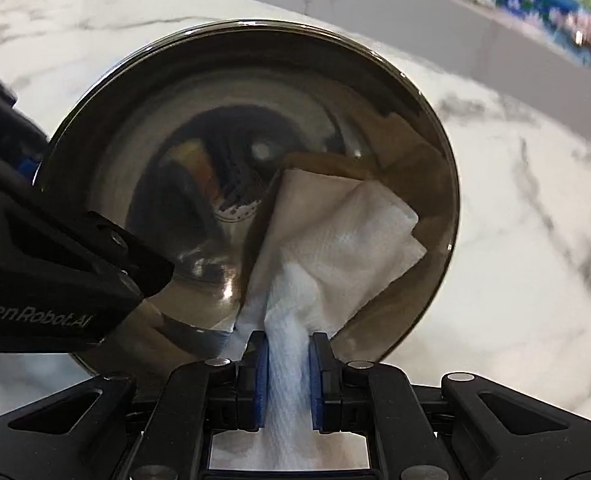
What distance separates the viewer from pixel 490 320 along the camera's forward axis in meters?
0.225

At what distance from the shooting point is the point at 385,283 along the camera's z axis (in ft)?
0.450

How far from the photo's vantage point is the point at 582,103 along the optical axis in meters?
1.162

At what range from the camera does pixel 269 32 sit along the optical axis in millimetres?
101

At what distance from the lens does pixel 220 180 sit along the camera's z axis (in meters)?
0.136

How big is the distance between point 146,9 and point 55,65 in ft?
0.453

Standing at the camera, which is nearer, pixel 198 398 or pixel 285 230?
pixel 198 398

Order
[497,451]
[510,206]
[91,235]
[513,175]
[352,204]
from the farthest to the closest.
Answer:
[513,175], [510,206], [352,204], [91,235], [497,451]

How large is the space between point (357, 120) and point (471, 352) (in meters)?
0.140

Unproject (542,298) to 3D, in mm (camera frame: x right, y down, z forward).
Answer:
(146, 35, 245)

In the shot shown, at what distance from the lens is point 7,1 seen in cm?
36.3

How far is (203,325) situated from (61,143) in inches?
2.96

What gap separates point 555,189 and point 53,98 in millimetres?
385

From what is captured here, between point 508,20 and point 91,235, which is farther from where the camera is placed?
point 508,20

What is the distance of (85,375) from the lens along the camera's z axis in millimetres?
159

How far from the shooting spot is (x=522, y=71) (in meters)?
1.189

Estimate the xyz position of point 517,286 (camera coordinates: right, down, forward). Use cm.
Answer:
(13.0, 2.8, 24.7)

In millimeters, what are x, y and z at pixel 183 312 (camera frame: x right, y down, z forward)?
(-36, 23, 146)

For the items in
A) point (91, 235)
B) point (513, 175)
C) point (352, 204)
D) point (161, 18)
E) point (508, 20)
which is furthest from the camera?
point (508, 20)

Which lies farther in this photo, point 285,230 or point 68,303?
point 285,230

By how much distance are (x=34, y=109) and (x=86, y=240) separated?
0.728ft

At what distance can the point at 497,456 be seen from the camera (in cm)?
5.9

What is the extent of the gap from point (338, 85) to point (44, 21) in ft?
1.196
